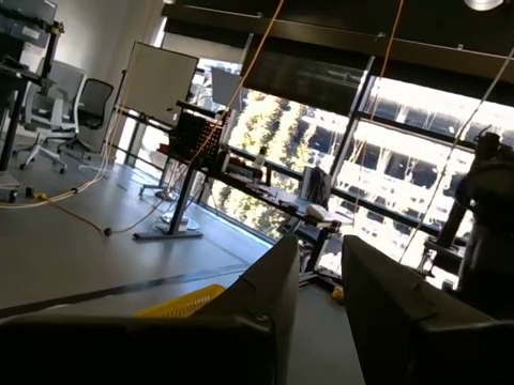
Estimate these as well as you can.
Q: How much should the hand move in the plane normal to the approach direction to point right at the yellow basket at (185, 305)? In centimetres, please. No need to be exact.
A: Move the gripper 13 cm to the left and 22 cm down.
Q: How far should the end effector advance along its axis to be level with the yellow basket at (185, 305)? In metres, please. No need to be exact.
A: 0.26 m along the approach axis.
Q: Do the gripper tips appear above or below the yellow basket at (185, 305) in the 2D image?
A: In the 2D image, the gripper tips are above the yellow basket at (185, 305).
